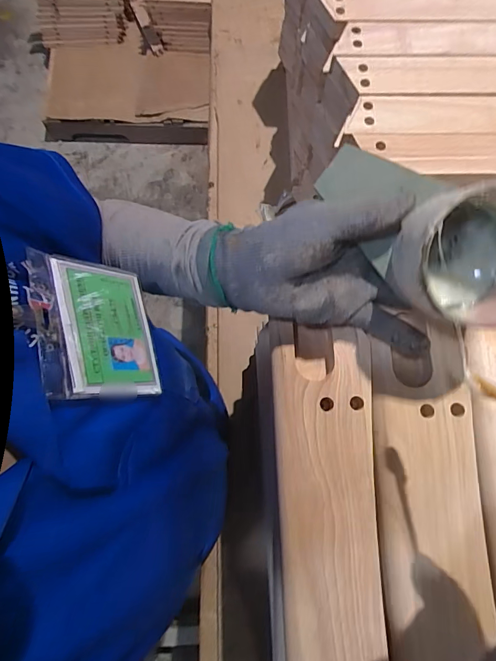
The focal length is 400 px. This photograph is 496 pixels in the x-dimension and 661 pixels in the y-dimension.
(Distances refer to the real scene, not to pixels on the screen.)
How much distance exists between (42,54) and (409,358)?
6.615 ft

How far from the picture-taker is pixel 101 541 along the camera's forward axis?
235 mm

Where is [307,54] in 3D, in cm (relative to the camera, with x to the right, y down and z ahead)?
(7.2, -33.4, 48.2)

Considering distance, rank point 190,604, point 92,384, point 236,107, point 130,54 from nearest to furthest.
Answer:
point 92,384
point 236,107
point 190,604
point 130,54

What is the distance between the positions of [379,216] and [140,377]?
7.35 inches

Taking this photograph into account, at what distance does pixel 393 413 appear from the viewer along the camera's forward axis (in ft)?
0.963

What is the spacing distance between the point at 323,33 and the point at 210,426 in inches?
17.35

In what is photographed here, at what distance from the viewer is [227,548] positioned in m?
0.549

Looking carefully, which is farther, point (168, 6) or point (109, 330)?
point (168, 6)

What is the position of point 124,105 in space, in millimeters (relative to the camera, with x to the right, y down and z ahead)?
(-526, -954, 1693)

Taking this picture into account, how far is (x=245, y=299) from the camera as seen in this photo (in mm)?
279

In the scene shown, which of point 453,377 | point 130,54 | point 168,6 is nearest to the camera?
point 453,377

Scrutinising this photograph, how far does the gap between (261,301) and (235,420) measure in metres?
0.340

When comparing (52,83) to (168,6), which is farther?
(52,83)

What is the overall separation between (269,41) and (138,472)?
0.809 metres

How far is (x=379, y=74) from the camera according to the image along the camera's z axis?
1.304 ft

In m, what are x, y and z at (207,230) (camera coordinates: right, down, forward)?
(-0.030, -0.074, 0.293)

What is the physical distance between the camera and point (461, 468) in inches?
11.22

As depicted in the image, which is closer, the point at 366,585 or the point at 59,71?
the point at 366,585

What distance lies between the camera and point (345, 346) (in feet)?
0.989

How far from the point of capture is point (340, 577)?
0.264 metres

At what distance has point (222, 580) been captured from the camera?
1.761 ft

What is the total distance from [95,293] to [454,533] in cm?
29.8
